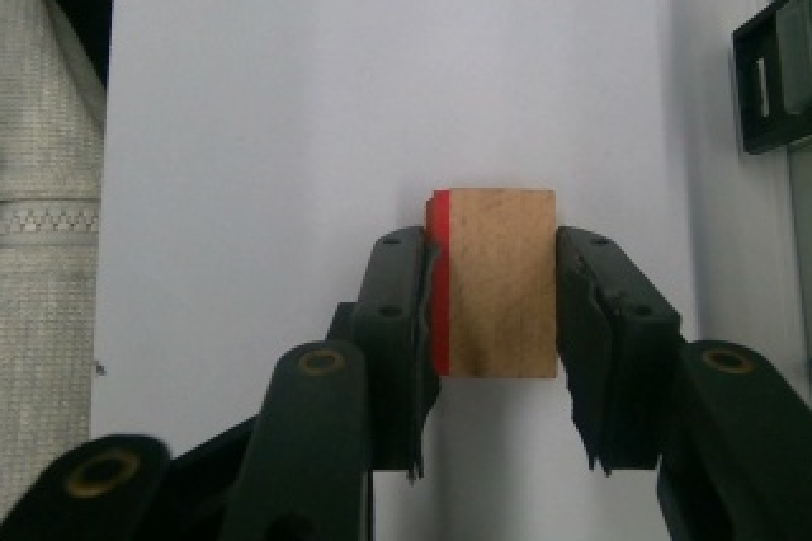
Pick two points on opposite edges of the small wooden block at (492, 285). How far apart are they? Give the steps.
True span ≈ 3.0 cm
Opposite edges: (492, 189), (492, 377)
Span in pixels = 377 - 189 = 188 px
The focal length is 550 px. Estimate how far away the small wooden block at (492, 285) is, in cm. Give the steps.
Distance from the camera = focal length * true span / span in pixels = 550 * 3.0 / 188 = 8.8 cm
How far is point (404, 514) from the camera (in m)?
0.114
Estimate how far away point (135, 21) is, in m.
0.126
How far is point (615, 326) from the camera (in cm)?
7.0
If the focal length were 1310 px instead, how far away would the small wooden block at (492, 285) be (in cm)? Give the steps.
Distance from the camera = focal length * true span / span in pixels = 1310 * 3.0 / 188 = 20.9 cm
